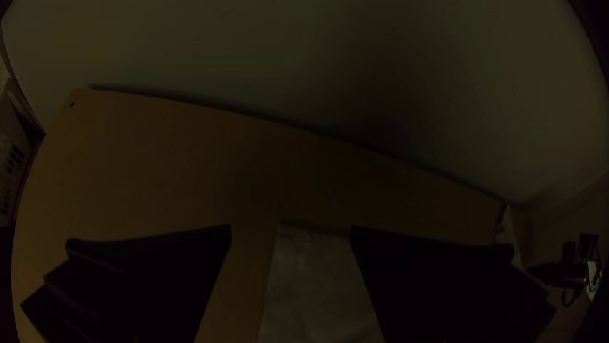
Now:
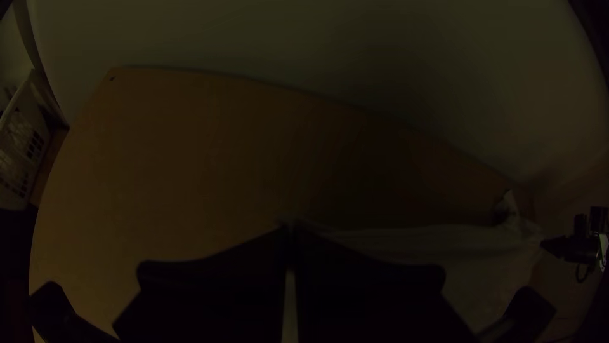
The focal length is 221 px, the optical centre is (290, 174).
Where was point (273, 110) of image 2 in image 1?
[257, 151]
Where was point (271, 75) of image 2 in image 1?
[255, 99]
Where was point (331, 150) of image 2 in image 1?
[328, 205]
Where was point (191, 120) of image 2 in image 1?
[155, 166]
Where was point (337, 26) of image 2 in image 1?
[345, 41]
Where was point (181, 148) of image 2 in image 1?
[143, 206]
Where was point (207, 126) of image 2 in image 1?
[173, 175]
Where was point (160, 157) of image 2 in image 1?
[121, 216]
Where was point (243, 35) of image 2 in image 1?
[218, 50]
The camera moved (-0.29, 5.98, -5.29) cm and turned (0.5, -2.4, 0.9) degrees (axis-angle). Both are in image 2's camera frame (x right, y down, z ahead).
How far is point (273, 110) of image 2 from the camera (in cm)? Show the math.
In image 1: (257, 151)
Lens distortion: small
Without the rotation = (257, 151) rotated by (-0.5, 2.4, -0.9) degrees = (266, 154)
Shift in y = 154 − 110 = 44 px
Pixels from centre = 154 − 174 = -20 px
Depth = (focal length × move down − pixels from centre × move ahead) / shift = (221 × 5.98 − (-20) × (-5.29)) / 44 = (1321.58 − 105.8) / 44 = 1215.78 / 44 = 27.6 cm
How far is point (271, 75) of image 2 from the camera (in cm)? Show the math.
In image 1: (255, 99)
Lens distortion: too large to triangulate
Depth by eye ≈ 28.8 cm
